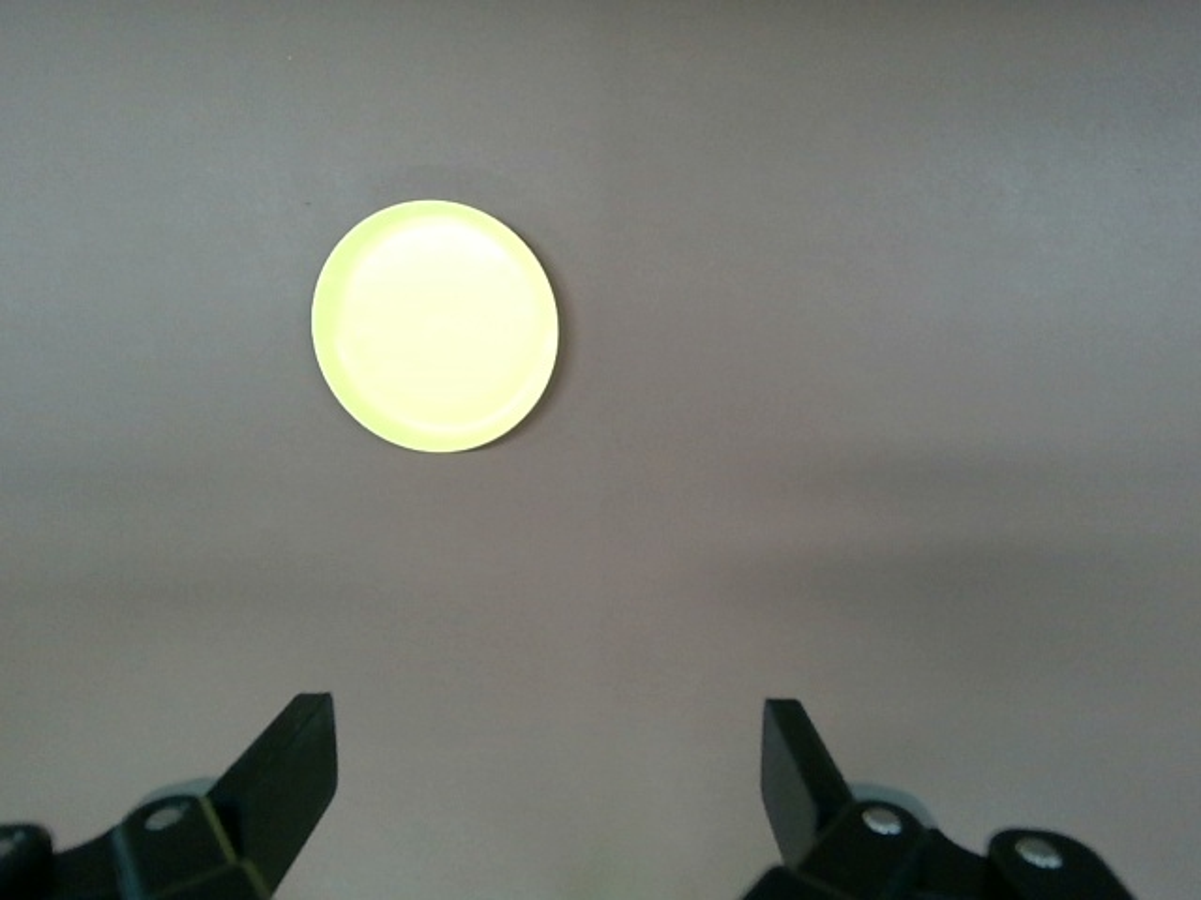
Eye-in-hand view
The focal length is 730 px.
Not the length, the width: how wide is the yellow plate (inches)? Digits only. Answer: 7.1
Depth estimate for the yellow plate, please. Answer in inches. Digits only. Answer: 21.2
